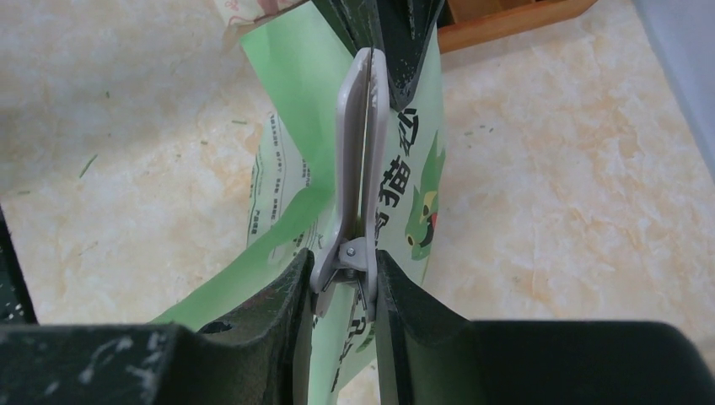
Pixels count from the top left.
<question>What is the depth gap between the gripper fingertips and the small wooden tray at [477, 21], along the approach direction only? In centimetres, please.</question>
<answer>About 28 cm, forward only.</answer>
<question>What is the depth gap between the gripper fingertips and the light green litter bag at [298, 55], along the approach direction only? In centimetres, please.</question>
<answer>About 13 cm, forward only.</answer>
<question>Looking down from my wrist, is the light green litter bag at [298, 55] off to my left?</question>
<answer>Yes.</answer>
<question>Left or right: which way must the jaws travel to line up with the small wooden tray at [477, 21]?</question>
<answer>The small wooden tray at [477, 21]? right.</answer>
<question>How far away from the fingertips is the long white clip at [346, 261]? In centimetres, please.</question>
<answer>The fingertips are 2 cm from the long white clip at [346, 261].</answer>
